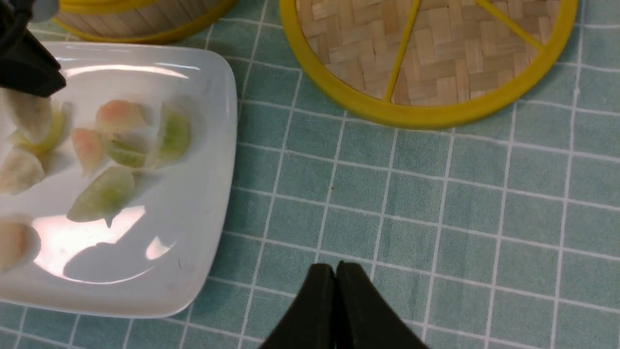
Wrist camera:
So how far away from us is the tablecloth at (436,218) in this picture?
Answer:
14.0 inches
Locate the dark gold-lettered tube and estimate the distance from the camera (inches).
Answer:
not in this picture
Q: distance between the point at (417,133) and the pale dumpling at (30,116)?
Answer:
11.8 inches
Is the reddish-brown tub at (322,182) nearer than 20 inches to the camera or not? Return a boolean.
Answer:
not in frame
